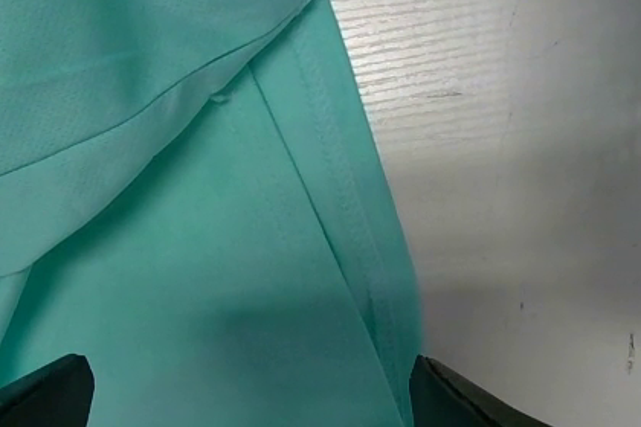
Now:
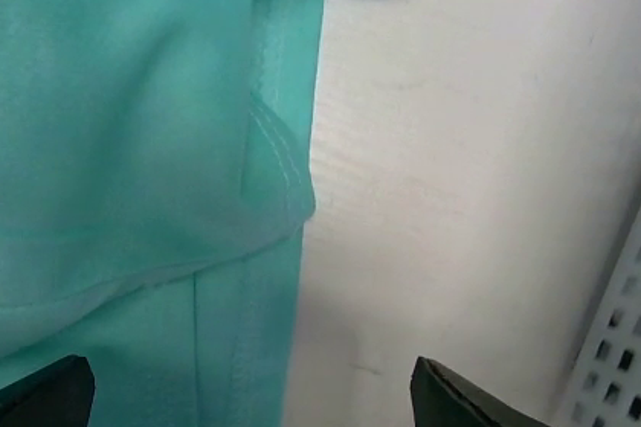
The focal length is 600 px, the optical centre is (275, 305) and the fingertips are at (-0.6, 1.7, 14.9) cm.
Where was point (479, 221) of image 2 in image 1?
out of view
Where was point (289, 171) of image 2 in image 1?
out of view
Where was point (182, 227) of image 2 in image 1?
[207, 27]
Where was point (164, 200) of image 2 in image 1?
[178, 7]
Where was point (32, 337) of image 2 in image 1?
[138, 156]
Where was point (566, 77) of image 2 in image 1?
out of view
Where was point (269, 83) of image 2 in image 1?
out of view
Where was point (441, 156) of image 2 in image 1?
out of view
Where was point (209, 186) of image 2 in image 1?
out of view
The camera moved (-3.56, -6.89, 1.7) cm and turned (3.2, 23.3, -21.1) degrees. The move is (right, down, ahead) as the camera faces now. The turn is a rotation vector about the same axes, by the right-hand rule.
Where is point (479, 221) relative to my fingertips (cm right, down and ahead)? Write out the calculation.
Match in image 1: out of view, so can't triangulate
Depth ≈ 18.7 cm
Right of the camera = (x - centre x) * depth / focal length = (479 - 275) * 18.7 / 600 = 6.4 cm
Down from the camera = (y - centre y) * depth / focal length = (221 - 305) * 18.7 / 600 = -2.6 cm
From the fingertips = (right, down, depth) - fingertips = (6.4, -2.6, 18.7) - (-0.6, 1.7, 14.9) = (7.0, -4.3, 3.8) cm
Between the fingers? no
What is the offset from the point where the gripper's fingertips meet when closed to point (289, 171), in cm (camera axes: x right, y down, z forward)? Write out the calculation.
Match in image 1: out of view, so can't triangulate
Depth ≈ 16.1 cm
Right of the camera = (x - centre x) * depth / focal length = (289 - 275) * 16.1 / 600 = 0.4 cm
Down from the camera = (y - centre y) * depth / focal length = (171 - 305) * 16.1 / 600 = -3.6 cm
From the fingertips = (right, down, depth) - fingertips = (0.4, -3.6, 16.1) - (-0.6, 1.7, 14.9) = (1.0, -5.3, 1.2) cm
Between the fingers? no
